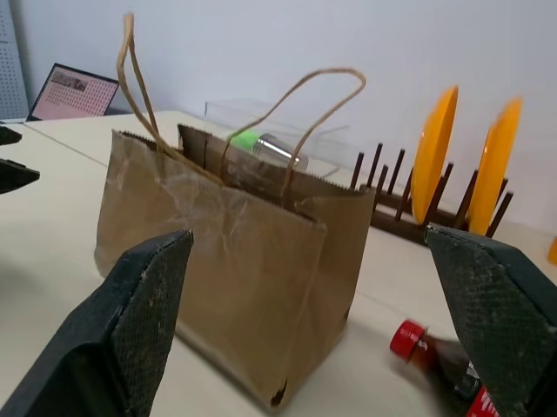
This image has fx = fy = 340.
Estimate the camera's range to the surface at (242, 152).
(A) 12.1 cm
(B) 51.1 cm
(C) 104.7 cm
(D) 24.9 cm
(D) 24.9 cm

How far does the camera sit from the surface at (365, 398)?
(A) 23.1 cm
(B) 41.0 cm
(A) 23.1 cm

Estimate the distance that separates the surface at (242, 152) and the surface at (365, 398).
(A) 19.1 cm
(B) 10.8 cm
(A) 19.1 cm

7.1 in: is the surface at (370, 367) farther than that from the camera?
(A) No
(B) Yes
(B) Yes

